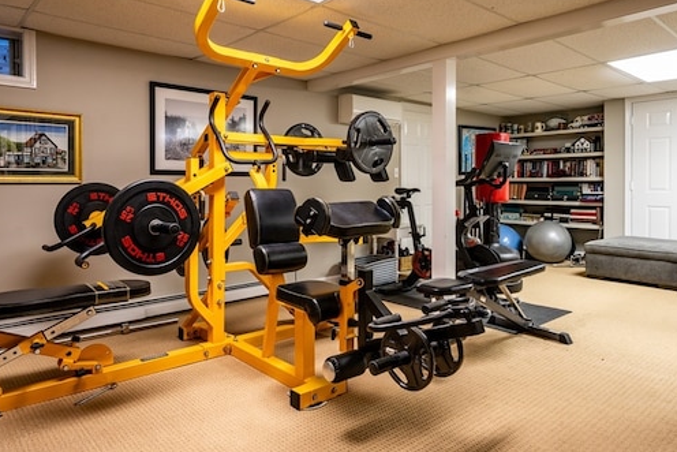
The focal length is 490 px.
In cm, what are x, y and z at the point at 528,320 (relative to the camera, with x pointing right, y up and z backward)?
(137, -68, -356)

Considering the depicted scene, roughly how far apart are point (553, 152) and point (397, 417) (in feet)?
19.2

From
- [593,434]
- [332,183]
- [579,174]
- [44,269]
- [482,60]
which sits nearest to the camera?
[593,434]

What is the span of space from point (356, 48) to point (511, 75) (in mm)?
1803

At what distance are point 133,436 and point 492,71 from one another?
4.16 m

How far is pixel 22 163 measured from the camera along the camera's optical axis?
3.34 meters

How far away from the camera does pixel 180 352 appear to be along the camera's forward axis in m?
2.88

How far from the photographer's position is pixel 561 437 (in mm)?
2111

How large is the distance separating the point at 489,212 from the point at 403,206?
2.81 ft

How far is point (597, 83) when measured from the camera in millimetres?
5214

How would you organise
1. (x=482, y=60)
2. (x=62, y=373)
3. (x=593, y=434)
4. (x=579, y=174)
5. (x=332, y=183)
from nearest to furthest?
1. (x=593, y=434)
2. (x=62, y=373)
3. (x=482, y=60)
4. (x=332, y=183)
5. (x=579, y=174)

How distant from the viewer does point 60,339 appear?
348 cm

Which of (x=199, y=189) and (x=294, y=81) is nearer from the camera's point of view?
(x=199, y=189)

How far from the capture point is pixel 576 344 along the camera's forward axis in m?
3.31

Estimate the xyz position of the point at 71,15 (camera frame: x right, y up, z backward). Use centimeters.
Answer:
(-166, 131, -301)

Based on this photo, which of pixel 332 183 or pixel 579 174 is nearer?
pixel 332 183

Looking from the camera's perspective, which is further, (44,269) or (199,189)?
(44,269)

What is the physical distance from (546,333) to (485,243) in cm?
105

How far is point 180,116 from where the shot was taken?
13.5 feet

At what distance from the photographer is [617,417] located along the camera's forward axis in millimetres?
2300

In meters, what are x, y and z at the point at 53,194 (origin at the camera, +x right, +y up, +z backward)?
(-2.05, 0.23, -3.50)

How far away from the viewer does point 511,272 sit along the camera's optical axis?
3292mm

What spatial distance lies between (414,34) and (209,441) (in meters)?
2.92
